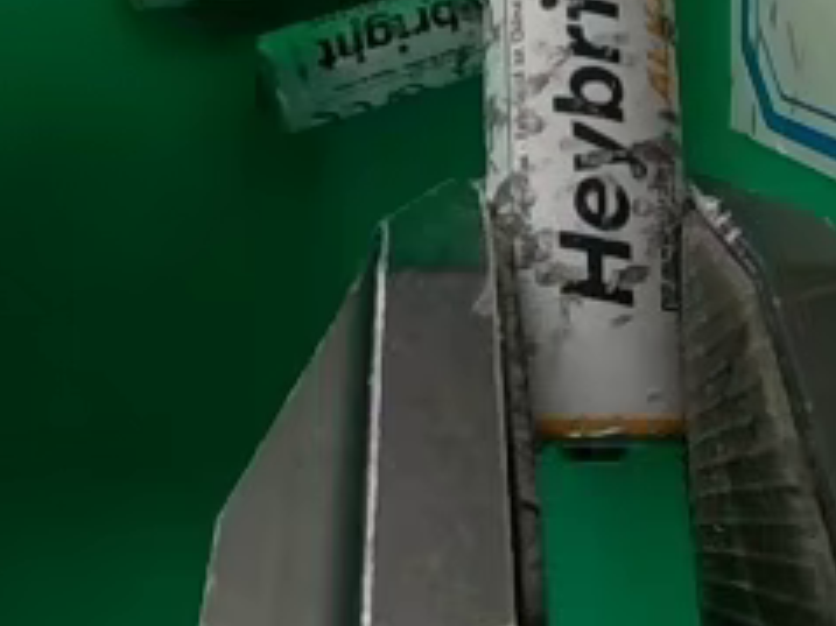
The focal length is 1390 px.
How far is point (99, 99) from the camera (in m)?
0.191
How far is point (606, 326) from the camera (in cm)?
9.1
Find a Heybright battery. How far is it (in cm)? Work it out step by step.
Location: (578, 145)
Opposite edges: (488, 108), (676, 101)
Apparent span = √((676 - 488)² + (108 - 101)²) = 188 px
Real span ≈ 1.3 cm
Distance from the camera = focal length × real span / apparent span = 1390 × 1.3 / 188 = 9.6 cm
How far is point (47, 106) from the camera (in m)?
0.190
